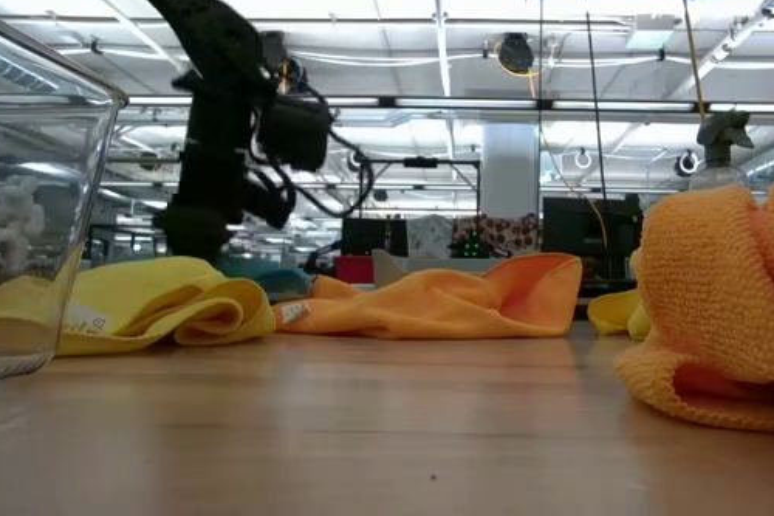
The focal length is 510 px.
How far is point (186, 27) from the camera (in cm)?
47.4
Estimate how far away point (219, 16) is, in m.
0.484
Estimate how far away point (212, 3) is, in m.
0.483
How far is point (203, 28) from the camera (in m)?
0.476
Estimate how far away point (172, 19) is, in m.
0.491
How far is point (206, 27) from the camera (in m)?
0.477
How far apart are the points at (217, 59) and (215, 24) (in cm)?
3.4
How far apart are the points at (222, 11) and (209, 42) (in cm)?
3.5
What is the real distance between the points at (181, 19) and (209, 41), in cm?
3.0
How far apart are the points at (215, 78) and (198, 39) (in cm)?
4.8
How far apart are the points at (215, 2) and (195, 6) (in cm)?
1.9
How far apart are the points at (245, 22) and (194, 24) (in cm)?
4.6
